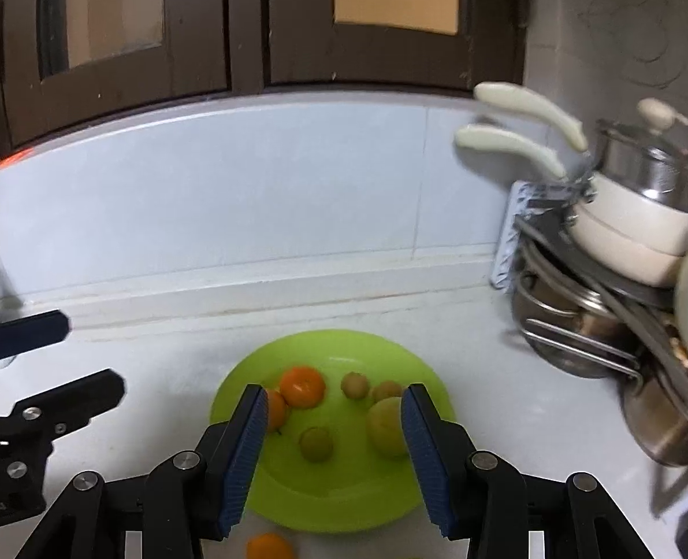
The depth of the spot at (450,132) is 37 centimetres.
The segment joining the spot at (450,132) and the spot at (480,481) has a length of 39 centimetres.
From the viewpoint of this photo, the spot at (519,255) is 44 centimetres away.
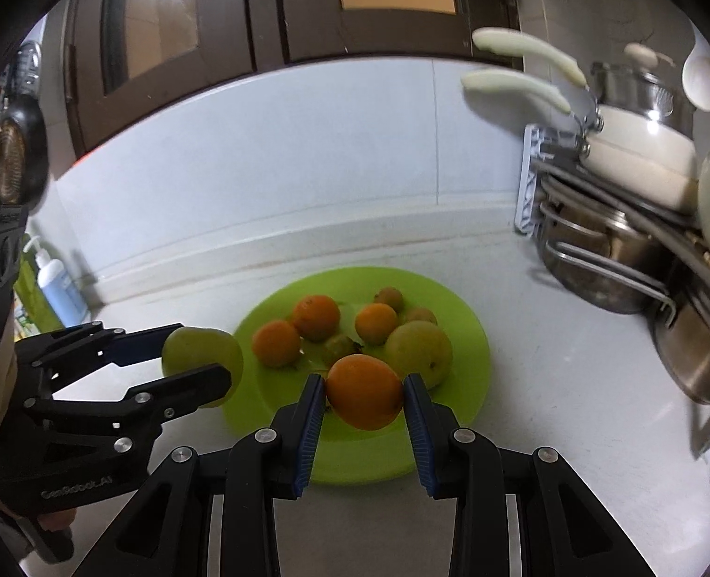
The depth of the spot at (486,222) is 37 centimetres.
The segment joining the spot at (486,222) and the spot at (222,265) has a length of 37 centimetres.
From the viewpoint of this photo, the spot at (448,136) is 31 centimetres away.
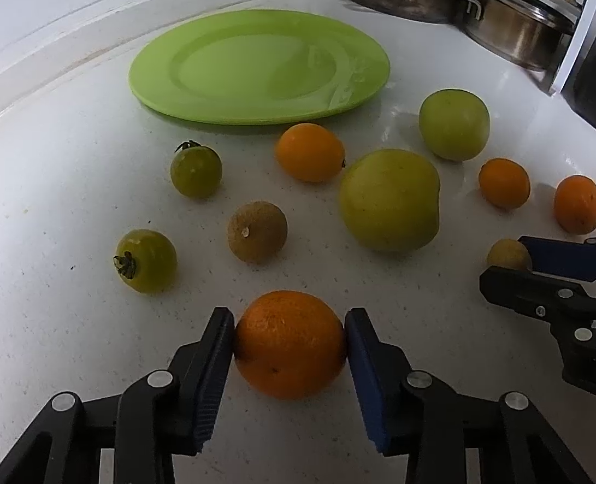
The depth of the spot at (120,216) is 17 centimetres.
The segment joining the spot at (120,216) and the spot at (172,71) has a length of 15 centimetres.
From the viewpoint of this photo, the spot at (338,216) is 18 centimetres away.
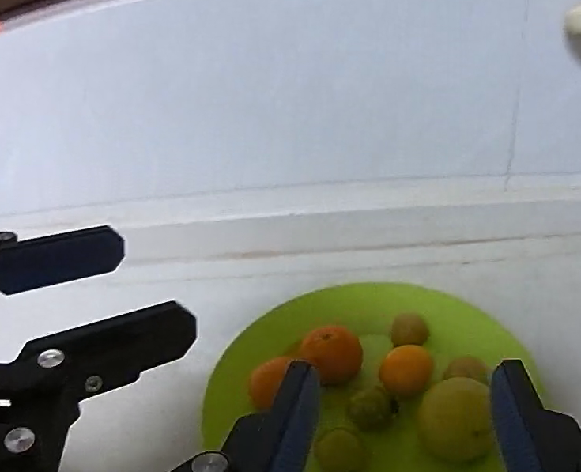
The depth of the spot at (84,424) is 32 centimetres.
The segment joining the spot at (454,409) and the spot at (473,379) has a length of 2 centimetres.
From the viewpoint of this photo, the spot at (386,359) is 30 centimetres away.
